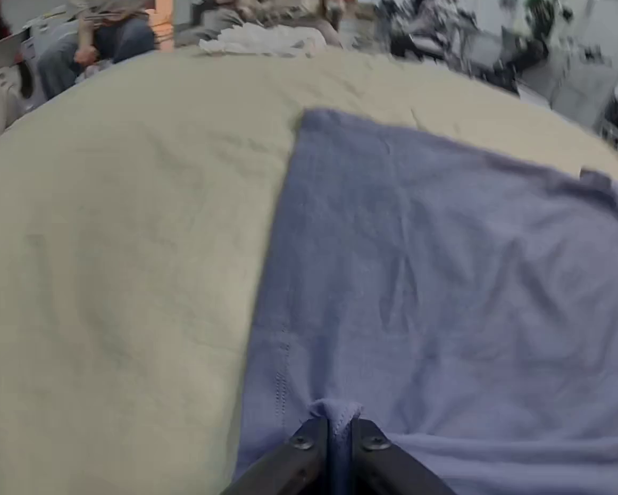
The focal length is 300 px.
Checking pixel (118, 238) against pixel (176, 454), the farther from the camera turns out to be pixel (118, 238).
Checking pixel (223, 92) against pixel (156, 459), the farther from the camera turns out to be pixel (223, 92).
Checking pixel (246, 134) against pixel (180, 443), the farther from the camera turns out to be pixel (246, 134).
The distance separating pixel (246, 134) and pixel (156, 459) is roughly 0.32 m.
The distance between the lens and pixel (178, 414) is 0.13 m.
